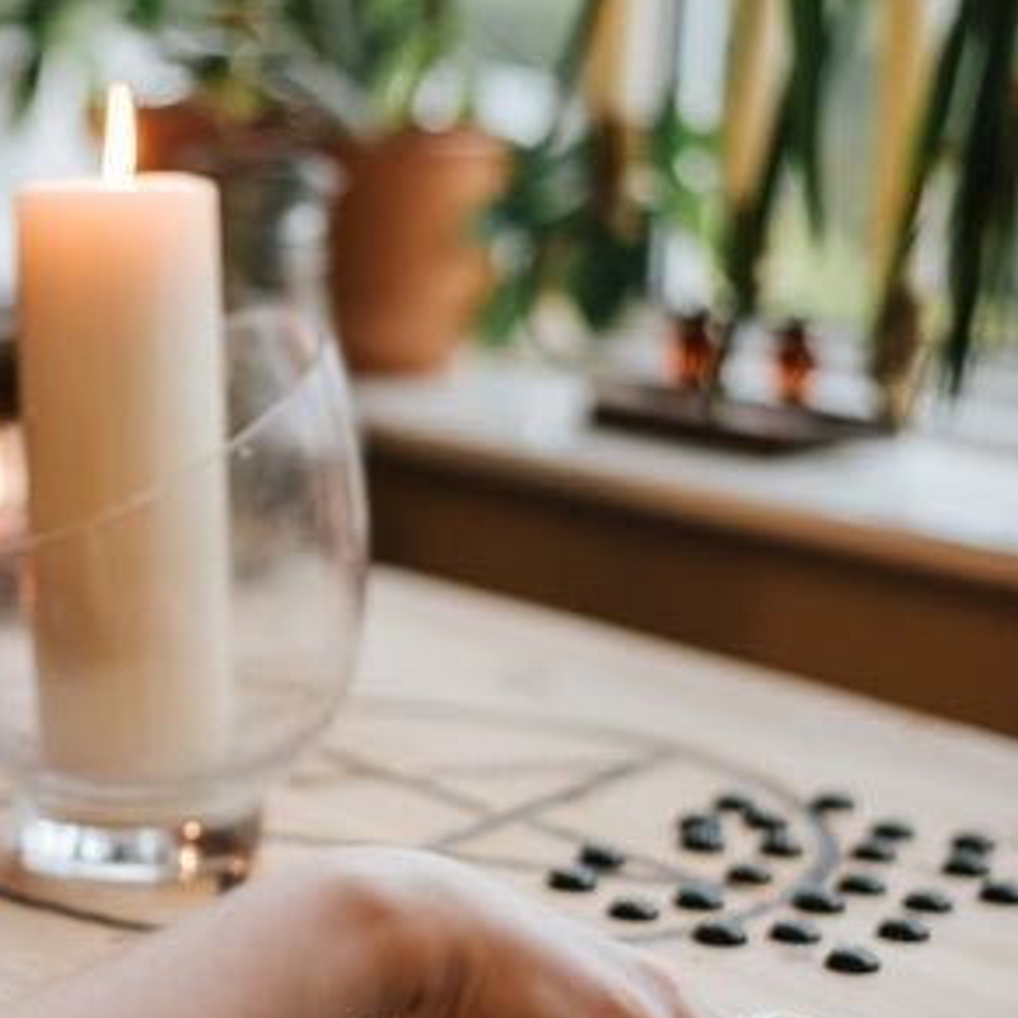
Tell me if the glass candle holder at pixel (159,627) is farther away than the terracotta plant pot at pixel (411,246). nope
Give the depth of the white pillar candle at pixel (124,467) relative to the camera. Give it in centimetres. Its depth is about 119.2 centimetres.
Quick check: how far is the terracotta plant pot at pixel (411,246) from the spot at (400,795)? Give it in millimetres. ~797 millimetres
